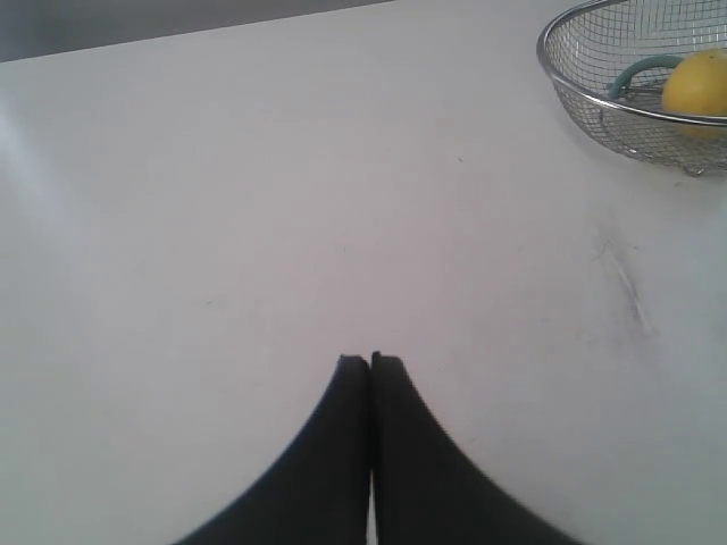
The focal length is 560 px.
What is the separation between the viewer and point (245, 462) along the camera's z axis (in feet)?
0.79

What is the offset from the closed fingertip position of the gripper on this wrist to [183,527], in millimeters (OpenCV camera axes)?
(-72, 79, 103)

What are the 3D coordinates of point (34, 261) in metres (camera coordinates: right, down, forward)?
(-0.207, 0.009, 0.357)

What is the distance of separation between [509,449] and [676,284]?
0.14m

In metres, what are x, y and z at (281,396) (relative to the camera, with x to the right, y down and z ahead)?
(-0.038, 0.071, 0.265)

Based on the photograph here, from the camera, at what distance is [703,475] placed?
0.723ft

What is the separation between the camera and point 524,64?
50.8cm

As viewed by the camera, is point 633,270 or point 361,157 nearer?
point 633,270

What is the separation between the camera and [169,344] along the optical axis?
0.967 feet

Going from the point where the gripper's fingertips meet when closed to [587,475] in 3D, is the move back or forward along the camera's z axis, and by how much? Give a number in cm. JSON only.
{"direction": "forward", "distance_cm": 10.5}

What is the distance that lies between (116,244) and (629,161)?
13.58 inches

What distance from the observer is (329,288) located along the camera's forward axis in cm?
31.6

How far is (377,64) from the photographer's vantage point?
0.54 m

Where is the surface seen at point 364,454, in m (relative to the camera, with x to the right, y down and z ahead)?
(0.000, 0.032, 0.085)

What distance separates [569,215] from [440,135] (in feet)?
0.41

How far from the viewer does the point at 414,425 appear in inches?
3.42

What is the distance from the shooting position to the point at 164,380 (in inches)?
10.93

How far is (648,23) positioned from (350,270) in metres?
0.32

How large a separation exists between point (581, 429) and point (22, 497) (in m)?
0.24

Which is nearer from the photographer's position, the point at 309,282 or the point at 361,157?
the point at 309,282

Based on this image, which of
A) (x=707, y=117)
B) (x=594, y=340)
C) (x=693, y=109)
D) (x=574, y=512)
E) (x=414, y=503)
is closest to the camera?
(x=414, y=503)

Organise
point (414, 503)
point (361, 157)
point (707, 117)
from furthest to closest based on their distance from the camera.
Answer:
point (361, 157), point (707, 117), point (414, 503)

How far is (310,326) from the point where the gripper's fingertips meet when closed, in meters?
0.18

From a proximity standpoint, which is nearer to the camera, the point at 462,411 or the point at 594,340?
the point at 462,411

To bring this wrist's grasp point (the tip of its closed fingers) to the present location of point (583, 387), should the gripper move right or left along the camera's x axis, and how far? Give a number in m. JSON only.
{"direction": "right", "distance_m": 0.098}

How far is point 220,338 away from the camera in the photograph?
0.29 metres

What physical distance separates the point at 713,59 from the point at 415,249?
8.77 inches
